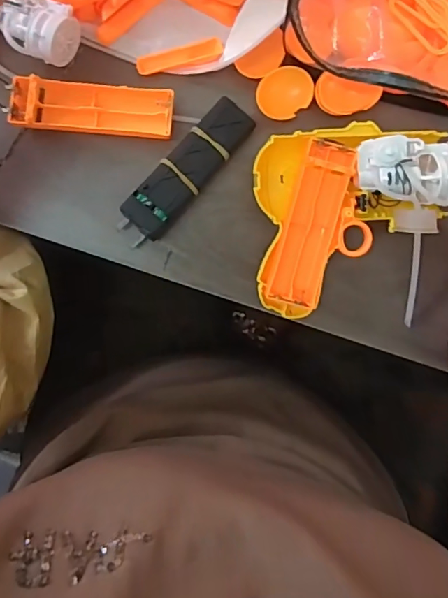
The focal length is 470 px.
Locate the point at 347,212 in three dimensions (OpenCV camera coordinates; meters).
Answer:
(0.081, -0.065, 0.315)

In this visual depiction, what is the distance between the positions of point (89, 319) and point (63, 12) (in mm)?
272

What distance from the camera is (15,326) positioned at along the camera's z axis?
365 millimetres

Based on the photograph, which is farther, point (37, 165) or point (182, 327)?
point (182, 327)

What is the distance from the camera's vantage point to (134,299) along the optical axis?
0.458m

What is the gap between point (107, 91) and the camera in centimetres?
30.7

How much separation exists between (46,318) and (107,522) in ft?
0.590

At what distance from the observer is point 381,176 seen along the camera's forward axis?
306mm

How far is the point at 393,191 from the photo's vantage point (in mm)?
307

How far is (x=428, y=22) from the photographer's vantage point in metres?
0.299

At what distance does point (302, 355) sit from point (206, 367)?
115 millimetres

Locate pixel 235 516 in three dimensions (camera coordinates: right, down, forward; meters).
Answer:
(0.004, 0.093, 0.250)

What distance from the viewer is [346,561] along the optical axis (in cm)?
24.7

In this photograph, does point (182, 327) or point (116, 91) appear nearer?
point (116, 91)

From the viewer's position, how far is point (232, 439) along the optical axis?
0.349 m

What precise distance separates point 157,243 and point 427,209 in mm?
185

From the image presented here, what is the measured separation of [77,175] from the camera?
325 mm

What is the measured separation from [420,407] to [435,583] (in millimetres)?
265

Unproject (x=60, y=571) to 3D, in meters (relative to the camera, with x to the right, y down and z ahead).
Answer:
(-0.068, 0.103, 0.218)

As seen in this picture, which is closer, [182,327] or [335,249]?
[335,249]

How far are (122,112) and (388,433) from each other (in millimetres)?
387
